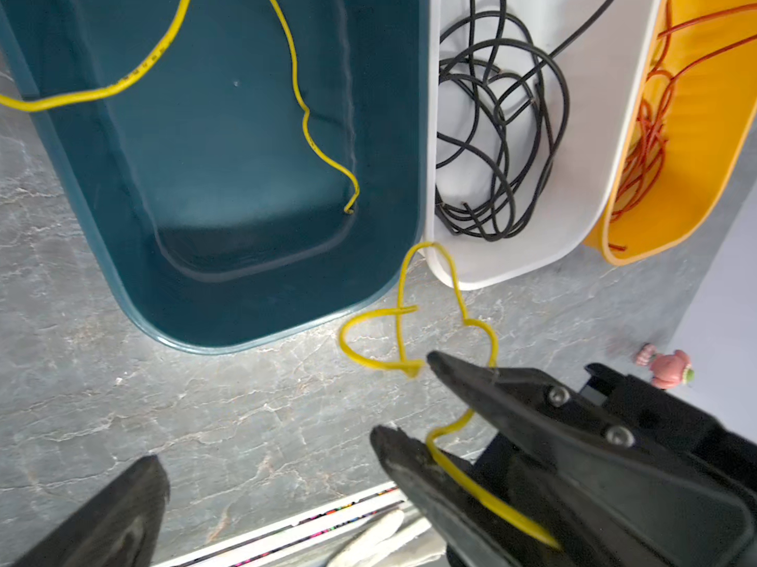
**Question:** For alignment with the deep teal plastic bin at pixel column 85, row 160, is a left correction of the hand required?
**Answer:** yes

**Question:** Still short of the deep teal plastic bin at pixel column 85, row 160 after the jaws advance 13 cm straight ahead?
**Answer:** no

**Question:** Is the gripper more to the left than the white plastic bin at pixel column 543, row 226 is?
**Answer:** yes

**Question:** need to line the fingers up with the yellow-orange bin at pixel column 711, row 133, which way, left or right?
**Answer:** right

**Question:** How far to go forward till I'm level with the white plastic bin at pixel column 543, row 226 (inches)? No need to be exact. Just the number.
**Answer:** 8

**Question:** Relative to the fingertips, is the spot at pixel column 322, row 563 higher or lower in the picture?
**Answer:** lower

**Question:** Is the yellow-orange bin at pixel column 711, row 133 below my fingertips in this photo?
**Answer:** no

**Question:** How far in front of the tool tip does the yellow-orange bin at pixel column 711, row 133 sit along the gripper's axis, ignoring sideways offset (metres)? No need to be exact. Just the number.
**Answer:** 0.27

